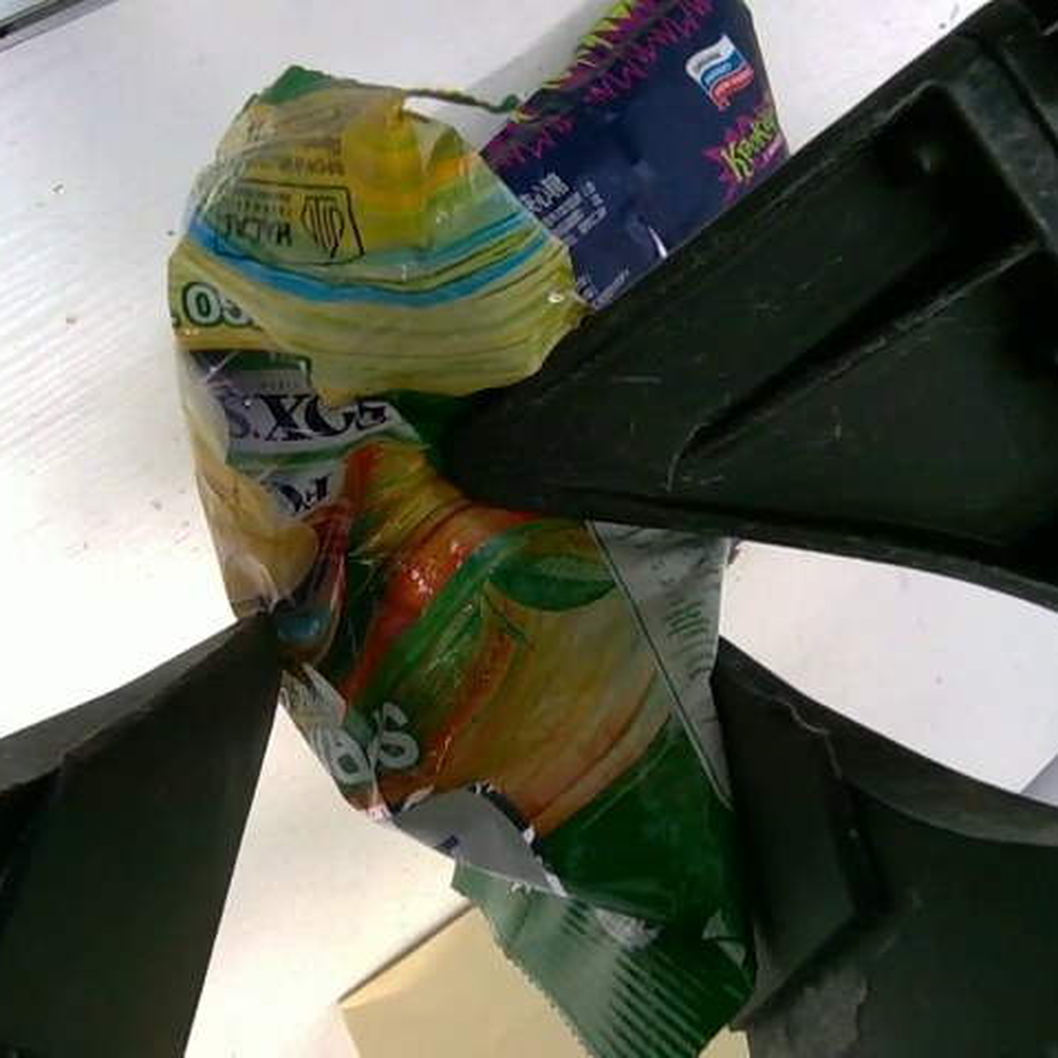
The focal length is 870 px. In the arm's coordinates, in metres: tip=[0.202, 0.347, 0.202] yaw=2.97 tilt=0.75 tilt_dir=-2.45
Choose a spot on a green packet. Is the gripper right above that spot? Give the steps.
Green packet: at (642, 990)
Going straight down, the gripper lands at: (471, 637)
Gap right in the picture ≈ -0.006 m, after correcting for the viewing angle (in raw pixels, the point is right of the landing spot)
Gap up in the picture ≈ -0.026 m
Picture right, in the arm's axes = (cos(yaw), sin(yaw)) = (cos(2.97), sin(2.97)) = (-0.985, 0.171)
Picture up, in the arm's axes = (-sin(yaw), cos(yaw)) = (-0.171, -0.985)
Move = gap right · picture right + gap up · picture up = -0.006 · (-0.985, 0.171) + (-0.026) · (-0.171, -0.985) = (0.010, 0.025) m
Target = tip + move = (0.202, 0.347) + (0.010, 0.025) = (0.212, 0.372) m
Distance to move = √(0.010² + 0.025²) = 0.027 m
Lined up (within 0.02 m)? 0.027 ≥ 0.02, so no
